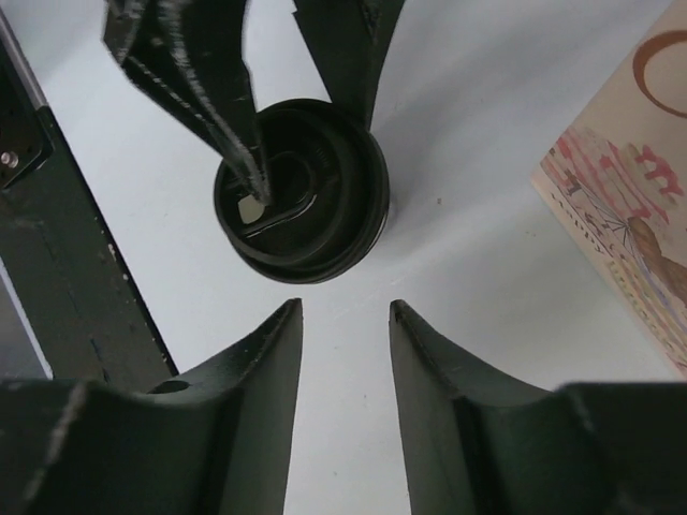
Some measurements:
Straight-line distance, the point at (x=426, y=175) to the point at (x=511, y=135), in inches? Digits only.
2.2
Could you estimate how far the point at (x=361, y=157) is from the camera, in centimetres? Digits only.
18.1
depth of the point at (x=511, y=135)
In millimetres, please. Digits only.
259
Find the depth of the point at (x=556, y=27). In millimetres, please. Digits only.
248
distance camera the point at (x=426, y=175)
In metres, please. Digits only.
0.276
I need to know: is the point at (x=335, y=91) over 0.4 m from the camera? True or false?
false
